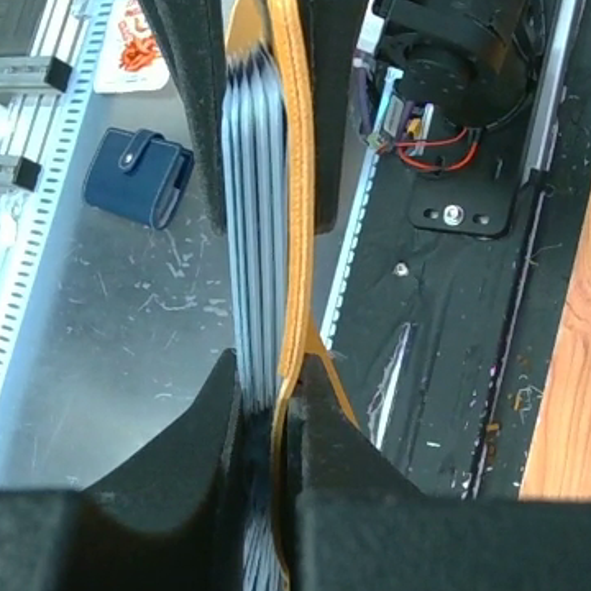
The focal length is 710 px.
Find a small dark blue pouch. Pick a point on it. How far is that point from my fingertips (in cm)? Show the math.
Where the fingertips would meet: pixel (278, 370), depth ≈ 14.9 cm
Small dark blue pouch: pixel (140, 174), depth ≈ 61.1 cm
Ahead = object depth - fingertip depth = 61.1 - 14.9 = 46.2 cm
Right of the fingertips ≈ -13.8 cm
Down from the fingertips ≈ -10.8 cm
Total distance = sqrt(ahead^2 + right^2 + down^2) = sqrt(46.2^2 + (-13.8)^2 + (-10.8)^2) = 49.4 cm
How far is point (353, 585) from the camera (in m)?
0.03
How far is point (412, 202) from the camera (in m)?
0.49
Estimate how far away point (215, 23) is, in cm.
12.0
